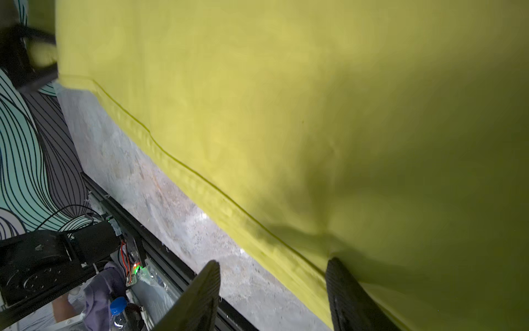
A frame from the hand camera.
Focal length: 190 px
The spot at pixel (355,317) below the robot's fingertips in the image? Yes.
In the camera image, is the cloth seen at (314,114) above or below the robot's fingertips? In the camera image, the cloth seen at (314,114) is above the robot's fingertips.
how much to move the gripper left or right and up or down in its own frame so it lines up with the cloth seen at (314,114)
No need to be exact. It's 0.02 m to the right and 0.07 m up in the gripper's frame.
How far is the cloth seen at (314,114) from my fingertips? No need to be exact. Looks like 0.07 m.
